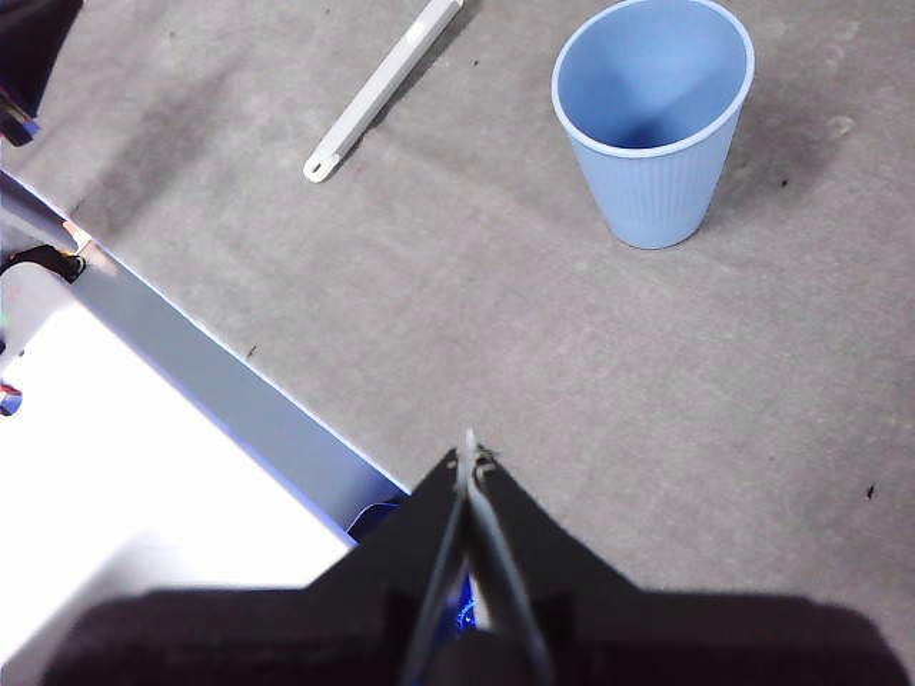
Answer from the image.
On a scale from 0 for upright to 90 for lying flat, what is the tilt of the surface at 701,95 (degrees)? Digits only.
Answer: 8
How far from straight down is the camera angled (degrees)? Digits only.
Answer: 26
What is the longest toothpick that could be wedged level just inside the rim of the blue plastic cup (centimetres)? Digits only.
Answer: 7
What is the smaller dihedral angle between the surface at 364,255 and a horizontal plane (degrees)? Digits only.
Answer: 0
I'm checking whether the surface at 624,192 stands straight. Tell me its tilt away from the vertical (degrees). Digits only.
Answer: 9
